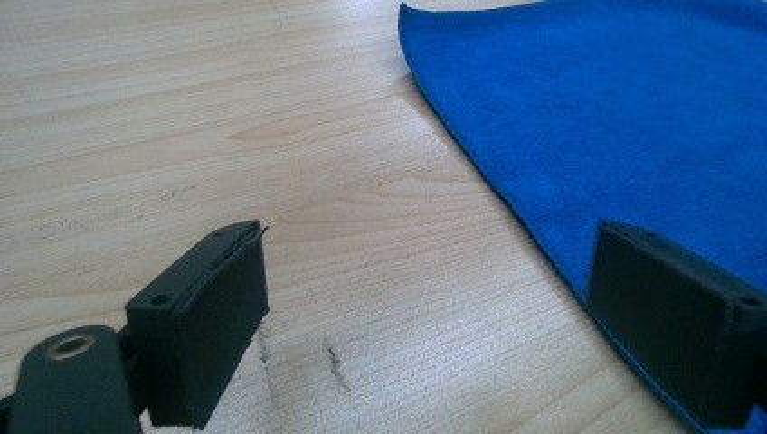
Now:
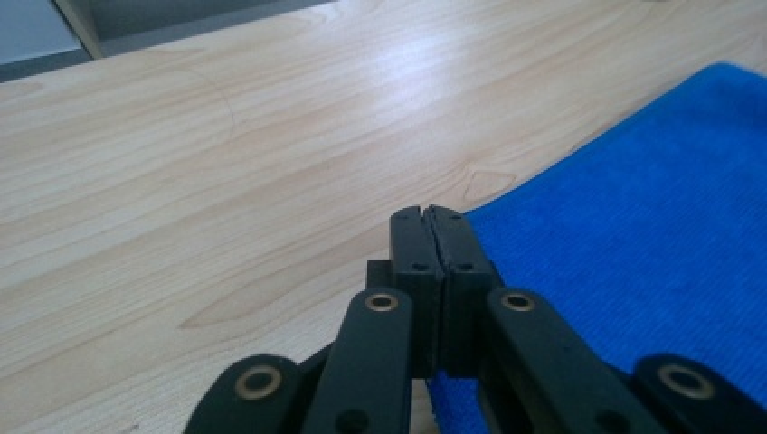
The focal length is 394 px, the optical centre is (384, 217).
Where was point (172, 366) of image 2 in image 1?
[222, 158]
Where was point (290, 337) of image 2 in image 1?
[310, 152]
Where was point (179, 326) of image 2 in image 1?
[229, 137]
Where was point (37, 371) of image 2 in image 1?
[126, 149]
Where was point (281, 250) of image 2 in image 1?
[310, 102]
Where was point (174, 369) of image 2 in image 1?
[223, 160]
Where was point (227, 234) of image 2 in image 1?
[269, 89]
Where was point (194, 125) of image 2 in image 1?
[249, 22]
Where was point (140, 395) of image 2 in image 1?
[197, 170]
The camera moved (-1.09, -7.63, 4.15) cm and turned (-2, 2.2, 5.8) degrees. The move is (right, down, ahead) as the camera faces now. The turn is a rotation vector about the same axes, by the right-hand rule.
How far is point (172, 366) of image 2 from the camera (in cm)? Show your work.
Match in image 1: (222, 158)
Lens distortion: small
Without the rotation = (222, 158) rotated by (2, -2.2, -5.8) degrees = (197, 161)
Parallax in y = 161 - 366 = -205 px
Pixels from centre = 161 - 217 = -56 px
Depth = (focal length * move down - pixels from centre * move ahead) / parallax = (394 * (-7.63) - (-56) * 4.15) / (-205) = (-3006.22 - (-232.4)) / (-205) = -2773.82 / (-205) = 13.5 cm
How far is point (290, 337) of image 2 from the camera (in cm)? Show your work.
Match in image 1: (310, 152)
Lens distortion: small
Without the rotation = (310, 152) rotated by (2, -2.2, -5.8) degrees = (287, 146)
Parallax in y = 146 - 337 = -191 px
Pixels from centre = 146 - 217 = -71 px
Depth = (focal length * move down - pixels from centre * move ahead) / parallax = (394 * (-7.63) - (-71) * 4.15) / (-191) = (-3006.22 - (-294.65)) / (-191) = -2711.57 / (-191) = 14.2 cm
